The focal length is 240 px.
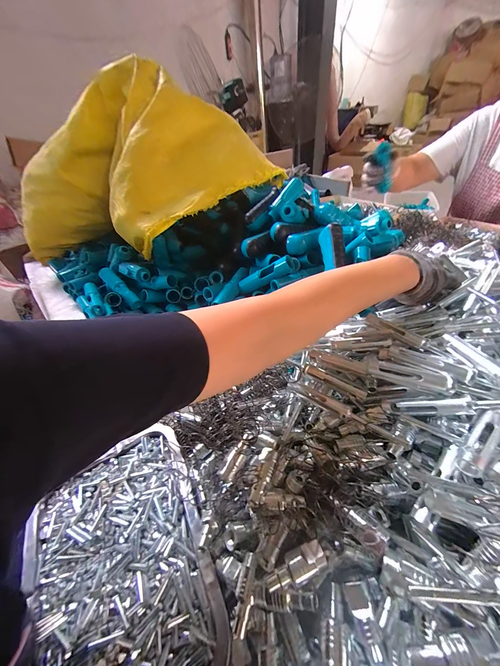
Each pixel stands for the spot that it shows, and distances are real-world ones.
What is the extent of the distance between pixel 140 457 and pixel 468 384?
395 millimetres

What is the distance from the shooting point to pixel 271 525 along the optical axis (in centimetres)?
22.7

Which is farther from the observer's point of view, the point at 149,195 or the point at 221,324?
the point at 149,195

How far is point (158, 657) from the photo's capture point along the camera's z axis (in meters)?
0.209

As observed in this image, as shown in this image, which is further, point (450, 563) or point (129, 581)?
point (129, 581)

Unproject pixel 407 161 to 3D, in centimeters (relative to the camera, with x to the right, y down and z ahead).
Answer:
(49.5, -53.9, 75.6)

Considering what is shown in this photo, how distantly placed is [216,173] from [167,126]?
0.412 ft

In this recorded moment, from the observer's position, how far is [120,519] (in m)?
0.285

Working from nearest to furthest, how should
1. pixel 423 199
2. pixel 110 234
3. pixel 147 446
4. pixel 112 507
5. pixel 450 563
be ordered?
pixel 450 563 → pixel 112 507 → pixel 147 446 → pixel 110 234 → pixel 423 199

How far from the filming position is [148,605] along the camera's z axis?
228 mm

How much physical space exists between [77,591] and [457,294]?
0.607 m

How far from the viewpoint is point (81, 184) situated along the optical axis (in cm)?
58.0

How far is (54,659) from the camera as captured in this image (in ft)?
0.695

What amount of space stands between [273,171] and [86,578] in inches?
29.95

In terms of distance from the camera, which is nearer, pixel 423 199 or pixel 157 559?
pixel 157 559

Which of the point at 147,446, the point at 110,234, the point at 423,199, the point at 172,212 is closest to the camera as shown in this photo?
the point at 147,446

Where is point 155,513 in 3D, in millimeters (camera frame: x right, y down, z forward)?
(-110, 210, 280)

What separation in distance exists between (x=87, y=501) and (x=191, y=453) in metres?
0.136

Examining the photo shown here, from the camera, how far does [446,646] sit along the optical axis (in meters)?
0.146

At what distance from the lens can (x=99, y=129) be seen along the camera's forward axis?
0.579 meters

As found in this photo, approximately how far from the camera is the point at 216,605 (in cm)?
22.0

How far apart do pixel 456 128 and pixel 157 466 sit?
3.999 ft

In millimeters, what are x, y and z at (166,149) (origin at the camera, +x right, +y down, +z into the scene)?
(-171, -375, 492)
